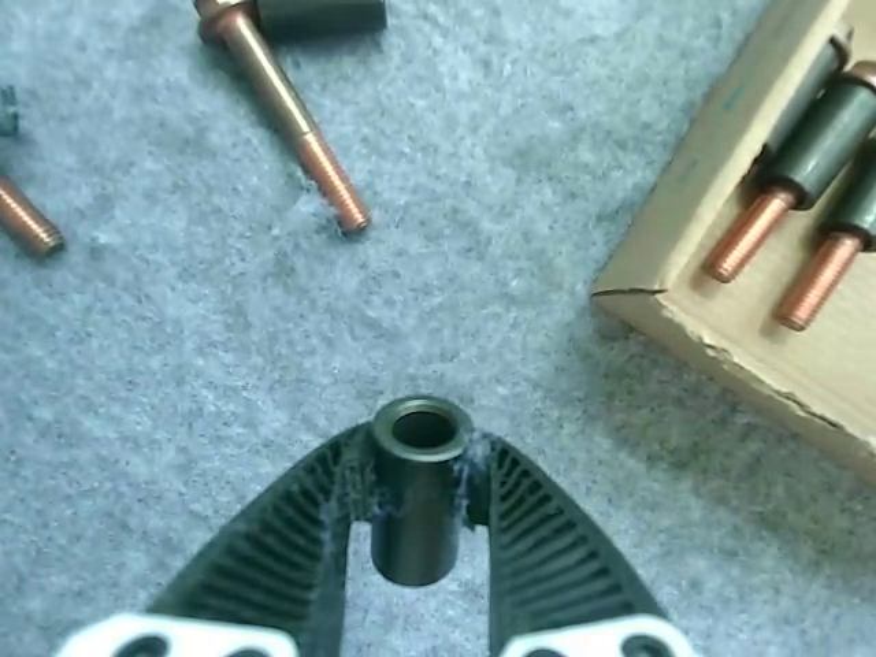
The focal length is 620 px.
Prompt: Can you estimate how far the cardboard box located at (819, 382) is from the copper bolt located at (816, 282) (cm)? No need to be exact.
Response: 3

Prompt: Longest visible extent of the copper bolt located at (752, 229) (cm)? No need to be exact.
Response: 3

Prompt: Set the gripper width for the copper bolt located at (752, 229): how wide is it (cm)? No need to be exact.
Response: 1

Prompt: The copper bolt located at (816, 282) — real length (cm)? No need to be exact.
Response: 3

